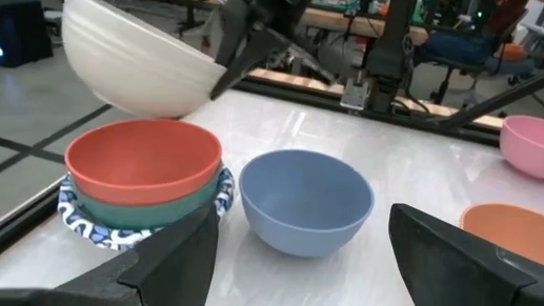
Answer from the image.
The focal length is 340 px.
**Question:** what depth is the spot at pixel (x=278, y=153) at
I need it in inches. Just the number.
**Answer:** 17.4

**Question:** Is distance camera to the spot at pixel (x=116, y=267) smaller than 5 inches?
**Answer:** yes

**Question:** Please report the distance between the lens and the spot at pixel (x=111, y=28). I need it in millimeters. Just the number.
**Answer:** 266

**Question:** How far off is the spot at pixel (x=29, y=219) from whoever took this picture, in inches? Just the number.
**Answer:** 14.8

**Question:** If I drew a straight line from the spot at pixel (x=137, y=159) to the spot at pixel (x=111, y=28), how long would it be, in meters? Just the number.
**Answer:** 0.189

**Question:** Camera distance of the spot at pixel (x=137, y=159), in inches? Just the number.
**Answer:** 16.4

